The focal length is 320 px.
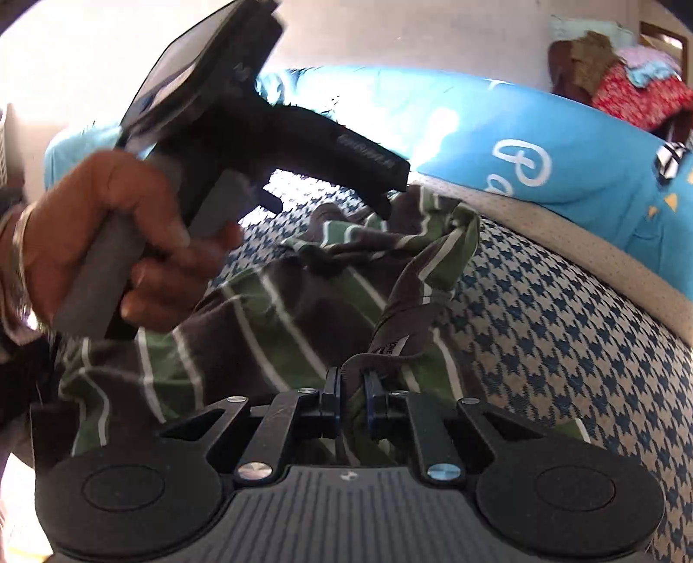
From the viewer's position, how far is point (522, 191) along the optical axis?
34.5 centimetres

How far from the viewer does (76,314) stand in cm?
11.2

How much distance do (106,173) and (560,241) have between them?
41.8 centimetres

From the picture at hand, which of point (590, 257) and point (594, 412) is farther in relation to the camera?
point (590, 257)

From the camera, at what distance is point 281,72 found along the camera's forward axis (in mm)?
677

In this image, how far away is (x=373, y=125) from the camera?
1.688 feet

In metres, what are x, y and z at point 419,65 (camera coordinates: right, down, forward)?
(0.225, -0.747, 0.804)

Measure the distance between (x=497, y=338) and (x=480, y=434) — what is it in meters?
0.20

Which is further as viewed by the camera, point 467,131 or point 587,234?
point 467,131

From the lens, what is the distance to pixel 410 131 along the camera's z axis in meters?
0.46

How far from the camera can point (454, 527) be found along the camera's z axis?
41mm

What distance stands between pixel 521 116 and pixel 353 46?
0.63 metres

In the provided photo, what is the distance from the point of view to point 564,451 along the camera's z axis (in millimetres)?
55

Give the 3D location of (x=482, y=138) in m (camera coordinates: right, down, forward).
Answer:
(0.186, -0.225, 0.378)

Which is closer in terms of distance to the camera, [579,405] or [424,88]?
[579,405]

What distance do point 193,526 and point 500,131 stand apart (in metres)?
0.48

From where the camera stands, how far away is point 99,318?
122 mm
